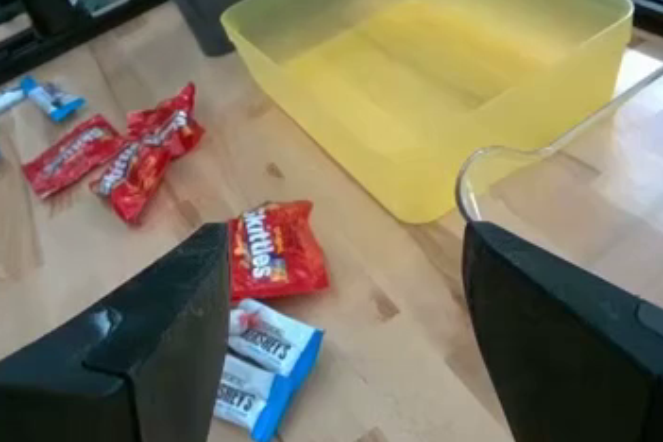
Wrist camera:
For the yellow bin at x=431, y=50 to get to the red packet at x=91, y=144, it must be dragged across the image to the left.
In this shot, the vertical image direction of the yellow bin at x=431, y=50 with respect to the red packet at x=91, y=144 is up.
